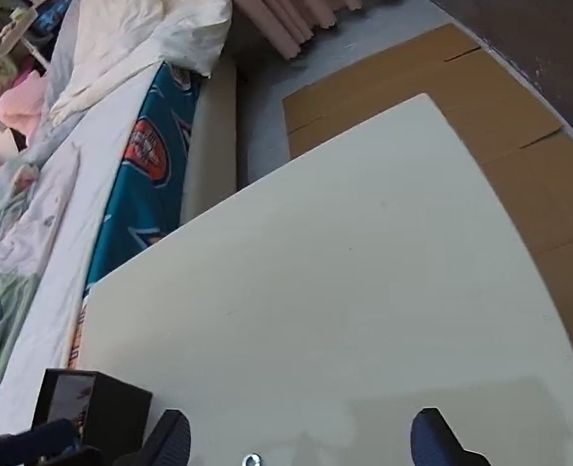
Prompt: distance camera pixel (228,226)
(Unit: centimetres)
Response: 36.4

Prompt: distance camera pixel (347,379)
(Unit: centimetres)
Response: 21.5

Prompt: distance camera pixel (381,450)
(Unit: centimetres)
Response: 18.0

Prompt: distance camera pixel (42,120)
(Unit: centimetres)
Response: 152.5

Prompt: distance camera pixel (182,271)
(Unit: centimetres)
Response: 36.6

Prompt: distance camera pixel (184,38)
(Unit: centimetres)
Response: 107.7

